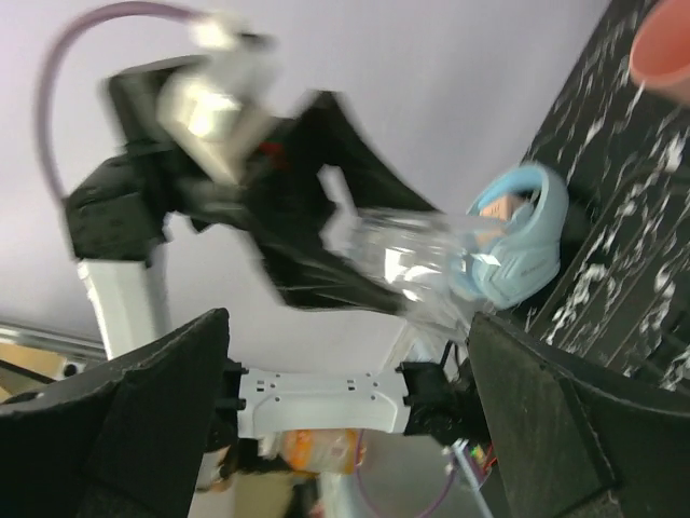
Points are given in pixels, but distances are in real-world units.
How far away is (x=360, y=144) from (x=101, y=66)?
483 millimetres

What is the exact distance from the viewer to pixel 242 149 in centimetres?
25.8

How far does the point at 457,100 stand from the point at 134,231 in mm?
548

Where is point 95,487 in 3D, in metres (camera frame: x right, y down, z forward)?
(-0.044, 0.039, 0.073)

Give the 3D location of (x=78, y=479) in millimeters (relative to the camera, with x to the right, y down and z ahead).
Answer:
(-44, 35, 68)

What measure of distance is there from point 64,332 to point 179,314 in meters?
0.195

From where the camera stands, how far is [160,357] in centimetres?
9.8

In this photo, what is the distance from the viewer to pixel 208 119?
9.36 inches

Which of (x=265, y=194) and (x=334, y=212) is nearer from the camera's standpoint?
(x=265, y=194)

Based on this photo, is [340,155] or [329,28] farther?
[329,28]

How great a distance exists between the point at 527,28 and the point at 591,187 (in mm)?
296

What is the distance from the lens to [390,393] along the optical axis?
0.485 meters

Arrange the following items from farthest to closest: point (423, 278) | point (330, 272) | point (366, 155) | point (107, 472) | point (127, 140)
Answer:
1. point (127, 140)
2. point (366, 155)
3. point (330, 272)
4. point (423, 278)
5. point (107, 472)

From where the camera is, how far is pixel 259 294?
0.773 m

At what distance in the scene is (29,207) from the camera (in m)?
0.634

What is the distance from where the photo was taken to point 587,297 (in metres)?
0.488

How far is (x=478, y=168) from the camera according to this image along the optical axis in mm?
736

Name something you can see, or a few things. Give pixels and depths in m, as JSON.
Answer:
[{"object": "blurred tumbler", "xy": [415, 259], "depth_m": 0.240}]
